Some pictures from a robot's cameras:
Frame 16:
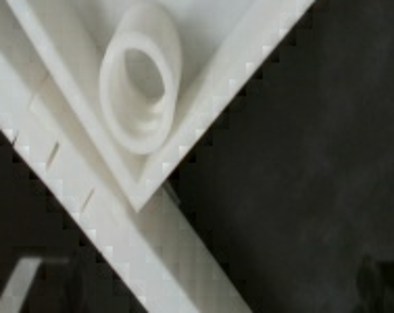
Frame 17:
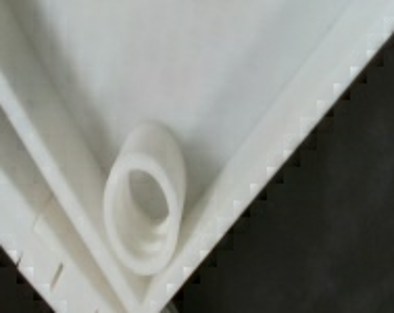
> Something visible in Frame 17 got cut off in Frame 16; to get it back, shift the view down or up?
up
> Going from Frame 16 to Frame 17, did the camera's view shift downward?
no
